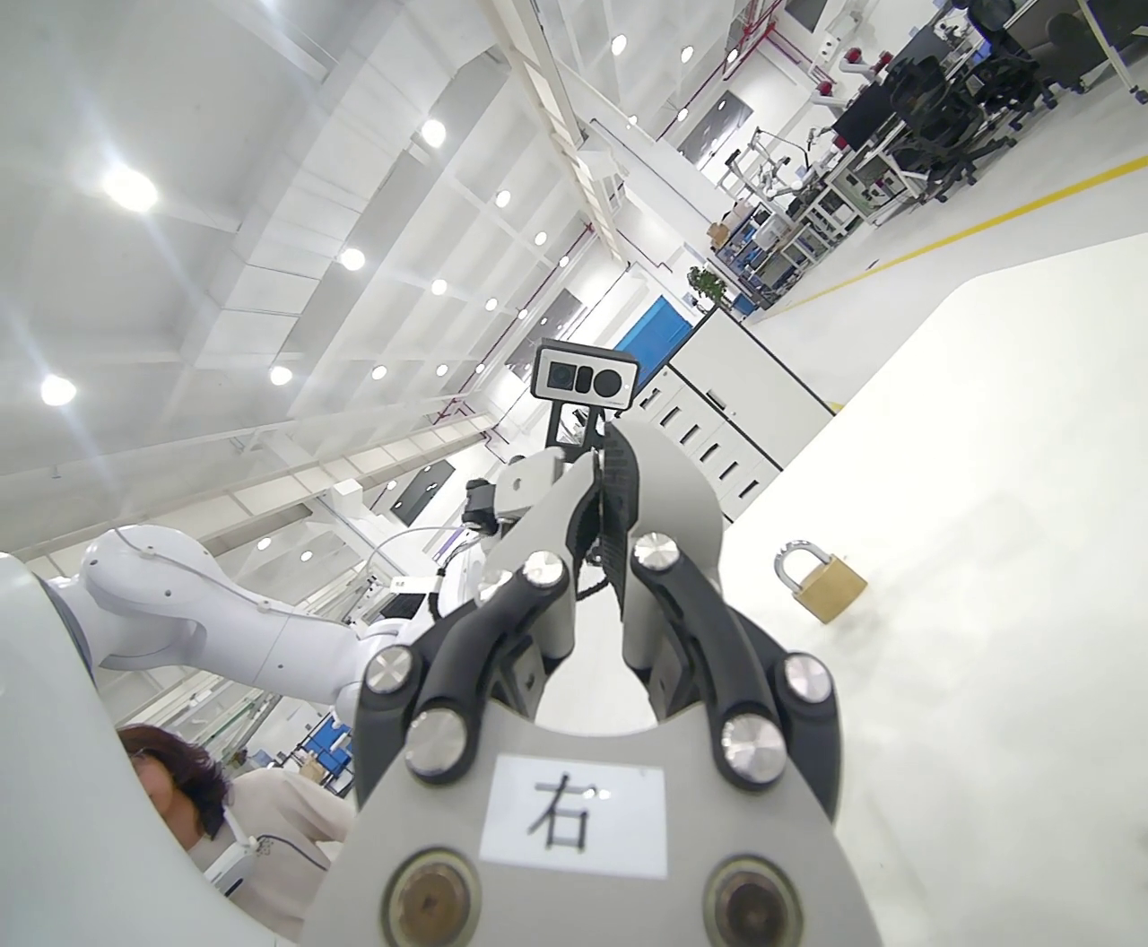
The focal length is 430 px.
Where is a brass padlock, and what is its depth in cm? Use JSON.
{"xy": [830, 586], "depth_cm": 30.5}
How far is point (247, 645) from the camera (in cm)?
39.5
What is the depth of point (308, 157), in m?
2.663
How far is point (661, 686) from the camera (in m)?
0.086
